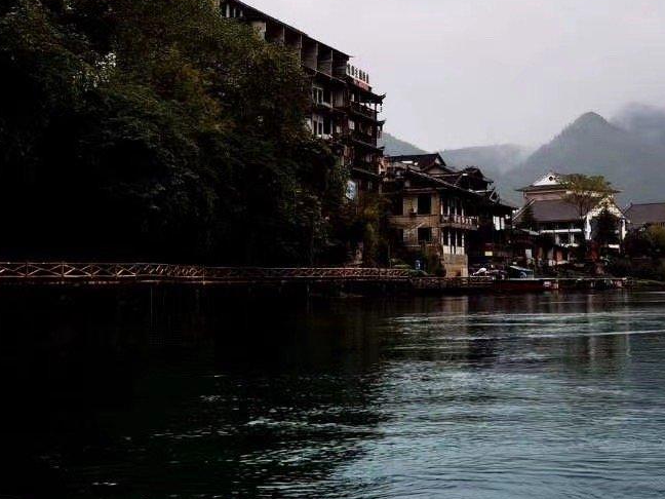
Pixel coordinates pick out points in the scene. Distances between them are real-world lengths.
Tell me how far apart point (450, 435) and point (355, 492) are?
11.2ft

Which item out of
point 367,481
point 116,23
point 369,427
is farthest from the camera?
point 116,23

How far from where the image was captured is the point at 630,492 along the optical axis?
9.42 metres

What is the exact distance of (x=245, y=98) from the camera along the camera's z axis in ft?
194

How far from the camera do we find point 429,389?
729 inches

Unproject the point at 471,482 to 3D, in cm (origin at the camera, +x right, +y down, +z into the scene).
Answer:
(143, 236, 1032)

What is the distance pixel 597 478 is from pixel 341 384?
10.0 meters

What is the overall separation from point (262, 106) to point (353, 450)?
158 ft

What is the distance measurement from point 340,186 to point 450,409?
51.7 m

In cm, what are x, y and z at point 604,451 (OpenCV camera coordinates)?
(320, 238, 1164)

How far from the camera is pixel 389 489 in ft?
33.3

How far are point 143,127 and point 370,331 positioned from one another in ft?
39.4

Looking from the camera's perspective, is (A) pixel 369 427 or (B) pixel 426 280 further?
(B) pixel 426 280

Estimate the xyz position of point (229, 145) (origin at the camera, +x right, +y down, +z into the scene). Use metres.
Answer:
(-5.25, -5.47, 52.88)

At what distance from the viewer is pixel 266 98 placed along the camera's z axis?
5928cm

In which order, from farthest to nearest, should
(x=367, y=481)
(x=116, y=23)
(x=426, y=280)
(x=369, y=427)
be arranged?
(x=426, y=280)
(x=116, y=23)
(x=369, y=427)
(x=367, y=481)

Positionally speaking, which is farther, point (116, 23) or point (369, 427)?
point (116, 23)

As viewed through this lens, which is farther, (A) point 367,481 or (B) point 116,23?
(B) point 116,23

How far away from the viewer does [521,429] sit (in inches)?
531

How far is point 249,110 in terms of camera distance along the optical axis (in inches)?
2329

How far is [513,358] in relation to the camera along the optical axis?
79.5ft

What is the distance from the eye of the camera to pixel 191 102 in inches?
2017

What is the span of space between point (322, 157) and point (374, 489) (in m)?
52.0
